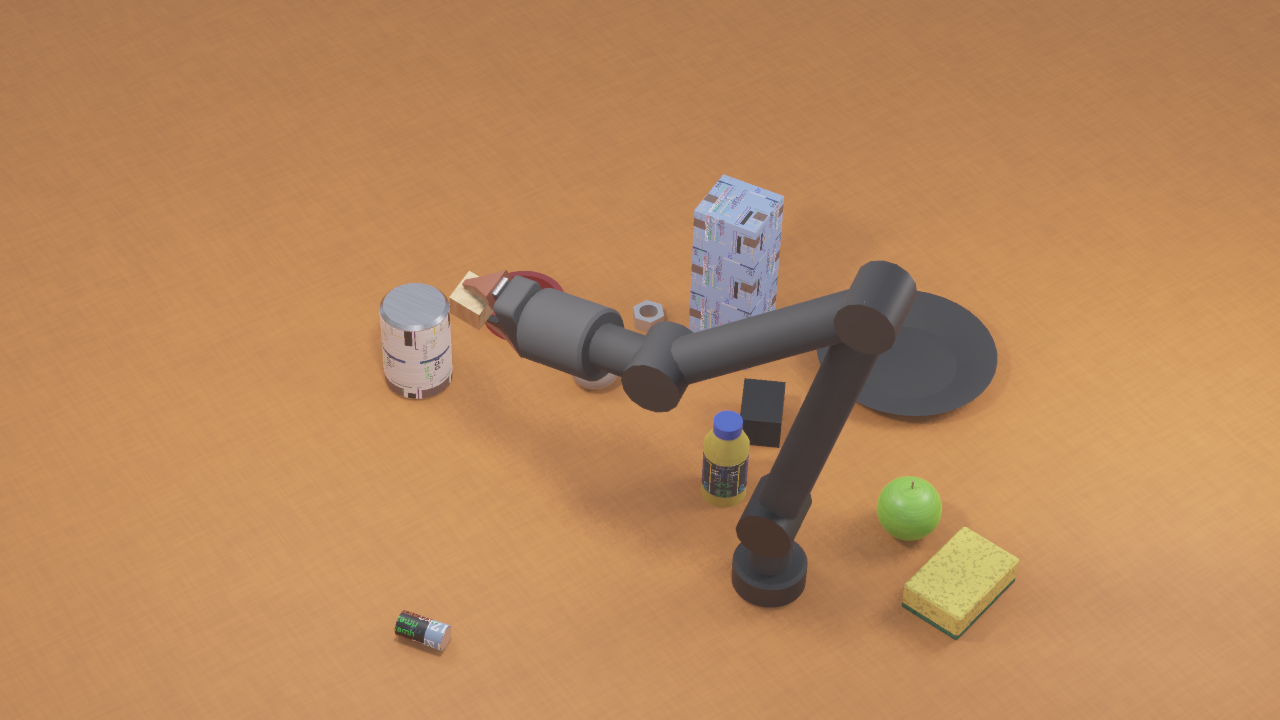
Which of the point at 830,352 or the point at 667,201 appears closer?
the point at 830,352

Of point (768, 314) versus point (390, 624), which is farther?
point (390, 624)

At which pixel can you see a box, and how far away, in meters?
(734, 254), 2.589 meters

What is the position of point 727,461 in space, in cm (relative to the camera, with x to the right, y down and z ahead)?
(8.9, 10.3, 250.2)

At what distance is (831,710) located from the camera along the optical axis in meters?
2.367

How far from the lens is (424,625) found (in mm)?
2399

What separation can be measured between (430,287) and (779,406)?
1.288ft

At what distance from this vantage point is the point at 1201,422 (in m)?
2.652

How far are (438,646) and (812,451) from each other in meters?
0.419

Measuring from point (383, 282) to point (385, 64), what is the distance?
401 mm

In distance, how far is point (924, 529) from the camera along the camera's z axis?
2.491 m

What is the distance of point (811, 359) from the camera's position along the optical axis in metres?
2.710

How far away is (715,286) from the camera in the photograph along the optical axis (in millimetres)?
2634

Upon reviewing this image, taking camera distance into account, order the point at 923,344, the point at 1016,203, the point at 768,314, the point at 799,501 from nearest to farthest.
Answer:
the point at 768,314 < the point at 799,501 < the point at 923,344 < the point at 1016,203

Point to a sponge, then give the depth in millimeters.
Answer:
(960, 583), 2440 millimeters

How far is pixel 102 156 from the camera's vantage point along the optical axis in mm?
2932

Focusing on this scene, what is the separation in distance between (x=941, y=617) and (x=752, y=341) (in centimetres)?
40.7

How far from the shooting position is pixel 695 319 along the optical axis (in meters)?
2.683

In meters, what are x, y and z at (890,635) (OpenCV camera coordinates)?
(0.248, 0.273, 2.434)
